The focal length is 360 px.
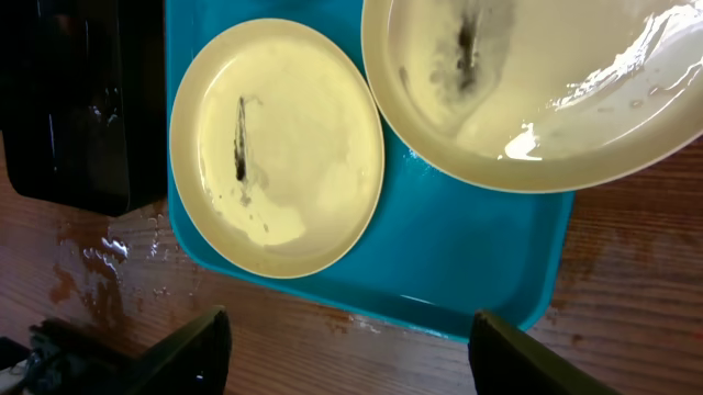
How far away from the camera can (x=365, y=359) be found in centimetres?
27.6

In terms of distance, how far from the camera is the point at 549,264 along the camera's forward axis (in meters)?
0.205

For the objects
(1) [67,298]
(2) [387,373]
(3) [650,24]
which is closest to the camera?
(3) [650,24]

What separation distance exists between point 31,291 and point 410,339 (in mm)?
501

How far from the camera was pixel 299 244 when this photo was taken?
0.278 meters

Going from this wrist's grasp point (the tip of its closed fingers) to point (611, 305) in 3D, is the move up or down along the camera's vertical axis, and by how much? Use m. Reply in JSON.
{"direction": "down", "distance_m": 0.029}

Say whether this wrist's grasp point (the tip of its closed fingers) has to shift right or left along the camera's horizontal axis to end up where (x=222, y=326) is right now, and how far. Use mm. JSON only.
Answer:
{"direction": "left", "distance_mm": 32}

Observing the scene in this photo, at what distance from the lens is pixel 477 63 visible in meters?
0.208

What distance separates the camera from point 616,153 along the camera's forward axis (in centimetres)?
17.9

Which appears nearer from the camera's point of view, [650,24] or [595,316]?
[650,24]

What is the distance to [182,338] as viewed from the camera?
0.073 metres

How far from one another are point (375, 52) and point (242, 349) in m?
0.279

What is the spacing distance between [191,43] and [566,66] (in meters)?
0.272

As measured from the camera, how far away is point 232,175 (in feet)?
0.967

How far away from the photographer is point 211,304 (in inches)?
13.18

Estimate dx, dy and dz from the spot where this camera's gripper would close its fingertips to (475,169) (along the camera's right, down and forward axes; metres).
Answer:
(0.075, -0.051, 0.115)

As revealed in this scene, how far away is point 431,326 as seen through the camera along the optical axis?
23.7 cm

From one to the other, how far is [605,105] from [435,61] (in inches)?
3.72

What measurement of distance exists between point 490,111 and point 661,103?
80 millimetres

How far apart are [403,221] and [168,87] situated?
221 mm

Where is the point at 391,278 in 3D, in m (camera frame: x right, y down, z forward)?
(0.031, 0.059, 0.256)

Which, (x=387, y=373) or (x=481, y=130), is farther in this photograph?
(x=387, y=373)

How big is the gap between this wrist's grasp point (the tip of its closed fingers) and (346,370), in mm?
217

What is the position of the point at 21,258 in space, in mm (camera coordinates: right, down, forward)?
(-421, 80, 455)

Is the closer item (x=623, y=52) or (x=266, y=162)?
(x=623, y=52)

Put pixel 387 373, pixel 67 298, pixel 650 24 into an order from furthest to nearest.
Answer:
1. pixel 67 298
2. pixel 387 373
3. pixel 650 24

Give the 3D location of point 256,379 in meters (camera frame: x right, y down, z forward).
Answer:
(-0.084, 0.168, 0.325)
